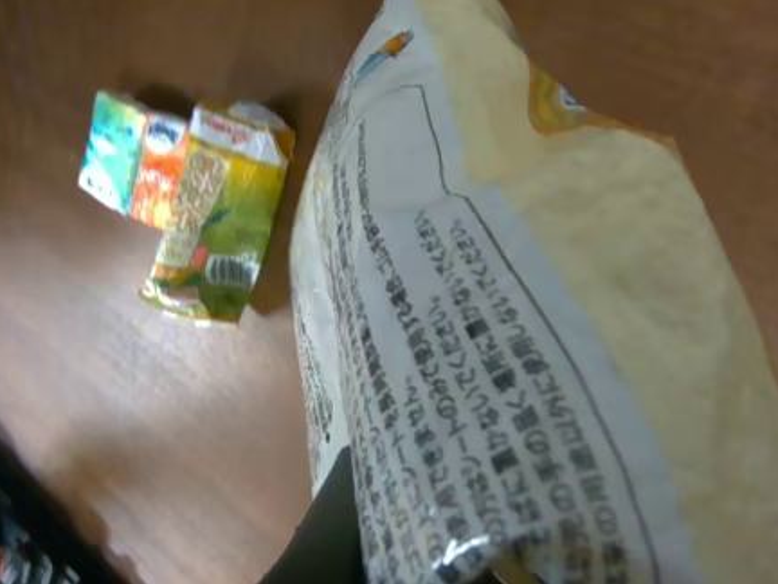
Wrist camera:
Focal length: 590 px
| the snack bag at (208, 264) breadth | 6.0 centimeters |
| length of the snack bag at (208, 264) | 13.0 centimeters |
